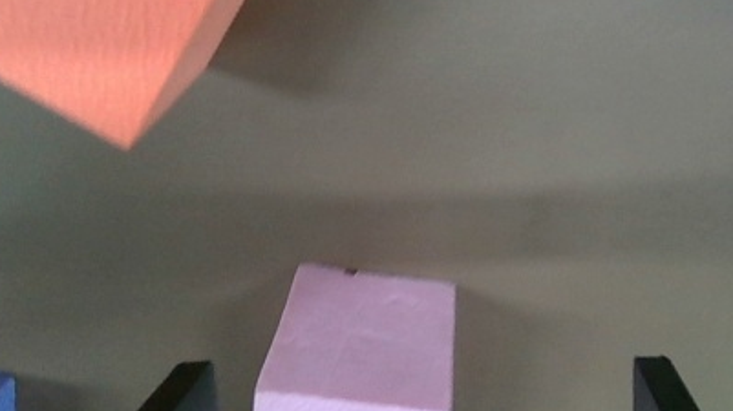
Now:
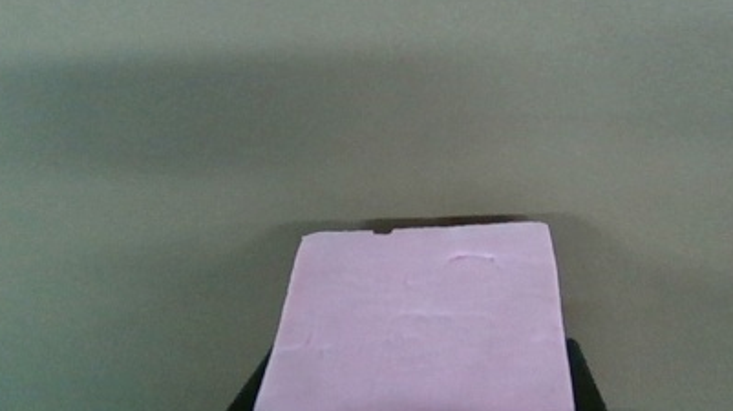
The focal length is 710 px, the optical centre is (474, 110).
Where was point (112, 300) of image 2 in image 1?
out of view
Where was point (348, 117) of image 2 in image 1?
out of view
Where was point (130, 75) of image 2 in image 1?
out of view
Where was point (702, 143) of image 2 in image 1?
[40, 190]
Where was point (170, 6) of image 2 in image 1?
out of view
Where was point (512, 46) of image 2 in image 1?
out of view
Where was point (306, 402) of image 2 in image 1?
moved
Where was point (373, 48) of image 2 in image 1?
out of view
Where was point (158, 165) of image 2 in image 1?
out of view
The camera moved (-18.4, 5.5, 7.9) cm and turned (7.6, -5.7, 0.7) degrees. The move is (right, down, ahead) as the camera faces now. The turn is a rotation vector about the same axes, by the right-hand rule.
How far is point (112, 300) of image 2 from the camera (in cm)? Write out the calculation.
In image 1: out of view, so can't triangulate
Estimated depth ~ 19.9 cm
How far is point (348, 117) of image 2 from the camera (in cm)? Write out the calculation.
In image 1: out of view, so can't triangulate
Estimated depth ~ 18.0 cm
